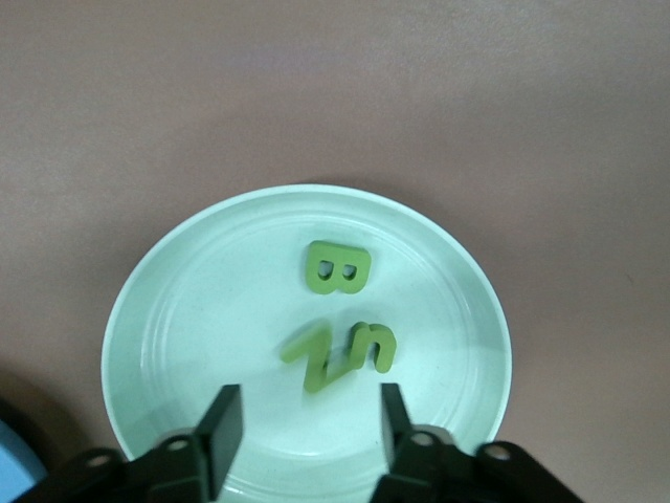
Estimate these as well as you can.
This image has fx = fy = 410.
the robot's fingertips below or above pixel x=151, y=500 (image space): above
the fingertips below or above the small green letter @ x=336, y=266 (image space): below
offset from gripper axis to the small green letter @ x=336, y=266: right by 0.011 meters / up by 0.049 meters
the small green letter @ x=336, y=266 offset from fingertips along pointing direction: 0.042 meters
